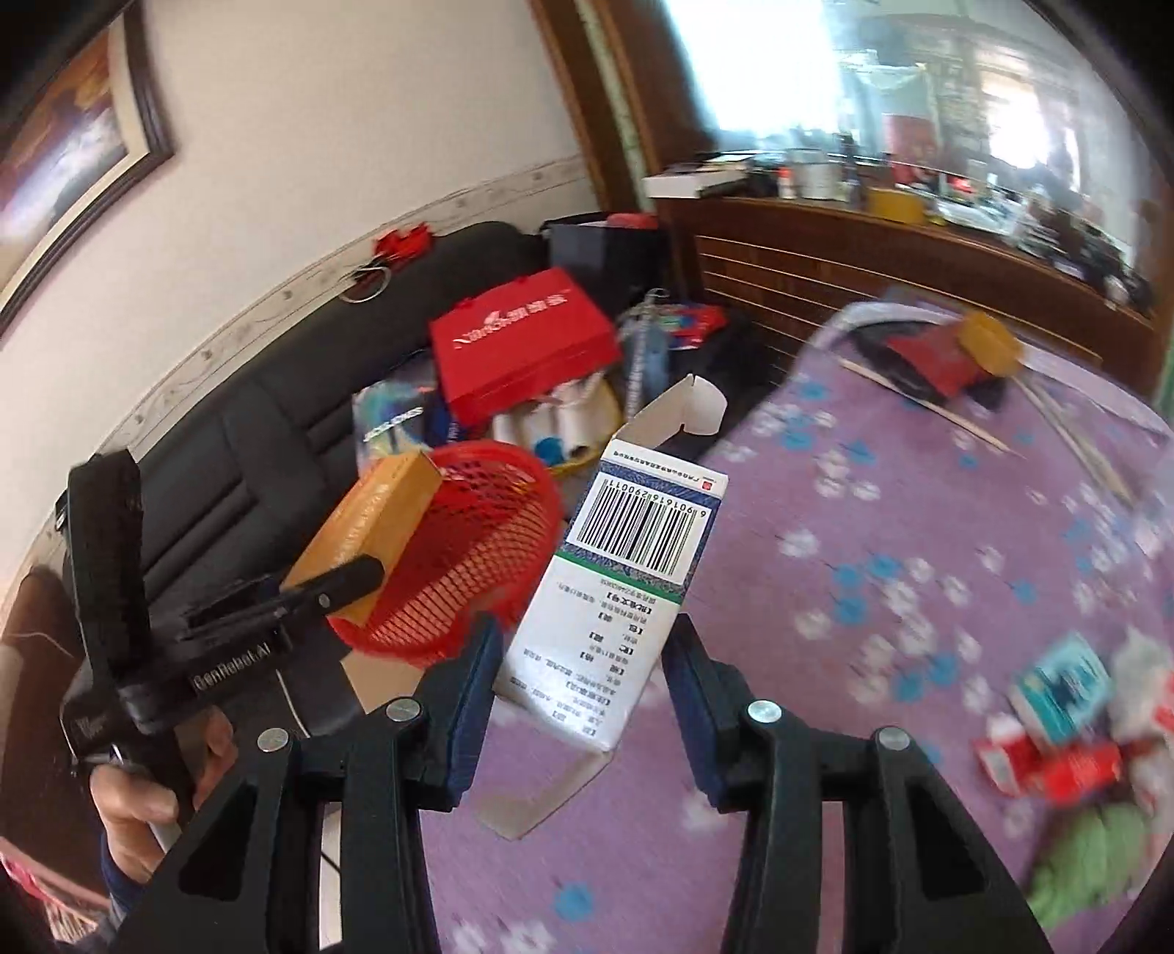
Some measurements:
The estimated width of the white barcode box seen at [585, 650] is 1.2 in.
